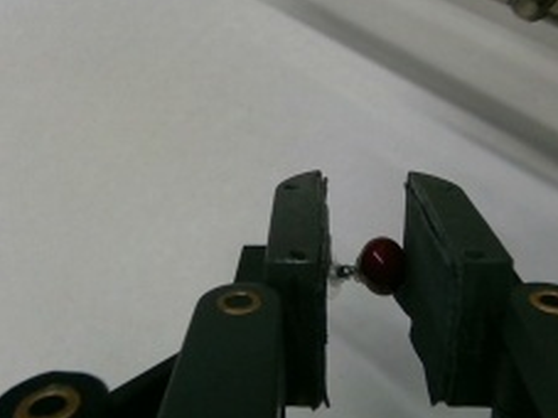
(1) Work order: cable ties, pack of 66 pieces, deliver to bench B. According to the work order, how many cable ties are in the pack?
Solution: 66 pieces
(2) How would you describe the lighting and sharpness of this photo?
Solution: Dim and slightly grainy
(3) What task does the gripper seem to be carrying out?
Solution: It seems to be gripping or picking up a small round object.
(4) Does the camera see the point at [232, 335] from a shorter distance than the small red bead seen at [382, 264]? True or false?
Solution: true
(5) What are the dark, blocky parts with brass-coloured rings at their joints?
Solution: The gripper's fingers
